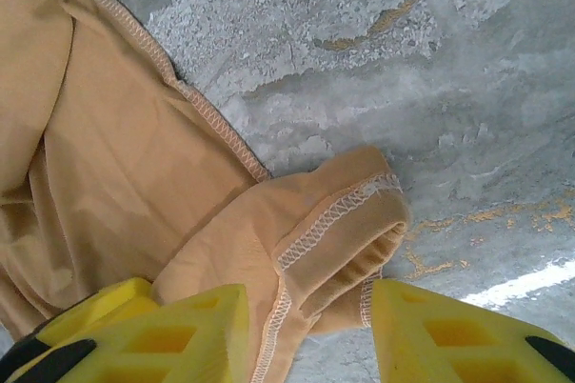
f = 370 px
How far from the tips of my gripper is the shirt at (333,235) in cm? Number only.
3.0

